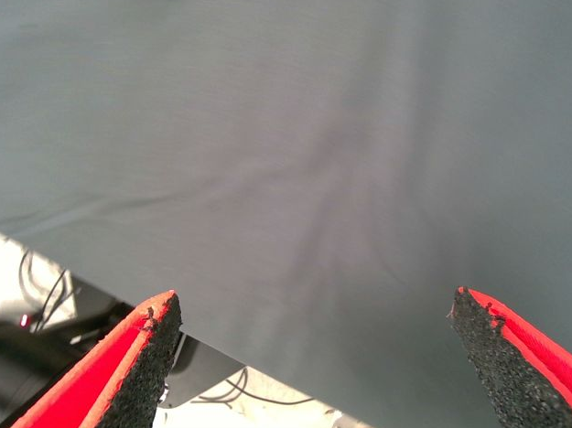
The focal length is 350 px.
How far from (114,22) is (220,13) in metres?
0.070

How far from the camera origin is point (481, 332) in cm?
8.3

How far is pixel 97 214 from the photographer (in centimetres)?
24.3

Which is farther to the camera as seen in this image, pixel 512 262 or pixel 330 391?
pixel 330 391

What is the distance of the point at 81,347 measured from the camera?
0.581 m

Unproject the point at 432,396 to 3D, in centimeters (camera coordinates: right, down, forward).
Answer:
(9.2, 11.5, 21.9)

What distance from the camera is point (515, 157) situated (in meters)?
0.190

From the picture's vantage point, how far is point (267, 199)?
22.0cm

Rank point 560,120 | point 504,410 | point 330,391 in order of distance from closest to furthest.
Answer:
point 504,410 → point 560,120 → point 330,391

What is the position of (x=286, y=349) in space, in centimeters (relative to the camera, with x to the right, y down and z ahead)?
(0.0, 9.0, 23.3)

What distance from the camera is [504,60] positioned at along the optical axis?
0.603 feet

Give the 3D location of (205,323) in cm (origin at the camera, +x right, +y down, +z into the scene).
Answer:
(-5.5, 7.5, 24.1)

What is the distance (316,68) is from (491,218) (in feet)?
0.429

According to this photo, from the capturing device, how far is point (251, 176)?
0.219 m

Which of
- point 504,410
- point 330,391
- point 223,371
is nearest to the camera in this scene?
point 504,410

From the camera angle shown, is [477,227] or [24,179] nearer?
[477,227]

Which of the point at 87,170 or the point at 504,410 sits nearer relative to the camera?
the point at 504,410

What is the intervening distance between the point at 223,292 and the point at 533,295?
18.7 centimetres

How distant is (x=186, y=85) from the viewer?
21.8 cm

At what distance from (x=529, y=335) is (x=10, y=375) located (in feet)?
1.994

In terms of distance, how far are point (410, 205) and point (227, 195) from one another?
11.1 centimetres

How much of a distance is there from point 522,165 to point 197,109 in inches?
7.45

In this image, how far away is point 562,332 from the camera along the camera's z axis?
198mm
